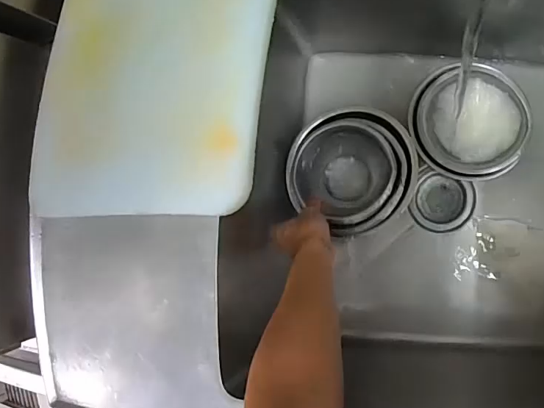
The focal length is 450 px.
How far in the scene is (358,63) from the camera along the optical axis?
0.777 metres

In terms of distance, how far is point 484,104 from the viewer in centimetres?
65.2

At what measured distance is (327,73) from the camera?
0.789 meters

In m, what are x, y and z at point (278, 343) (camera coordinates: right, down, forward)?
(0.002, 0.126, 0.406)

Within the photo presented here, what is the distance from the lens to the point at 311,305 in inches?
17.51

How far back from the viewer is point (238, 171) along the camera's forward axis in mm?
484

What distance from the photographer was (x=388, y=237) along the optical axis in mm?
750

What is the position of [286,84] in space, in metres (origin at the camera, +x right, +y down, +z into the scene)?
(0.013, -0.189, 0.713)

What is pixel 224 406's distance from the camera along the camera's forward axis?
0.503 m

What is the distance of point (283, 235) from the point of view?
0.599 m

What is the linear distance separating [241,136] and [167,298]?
0.666 ft

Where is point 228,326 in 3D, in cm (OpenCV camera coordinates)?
(-5.7, 14.2, 53.2)

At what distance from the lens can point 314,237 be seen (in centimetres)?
55.8
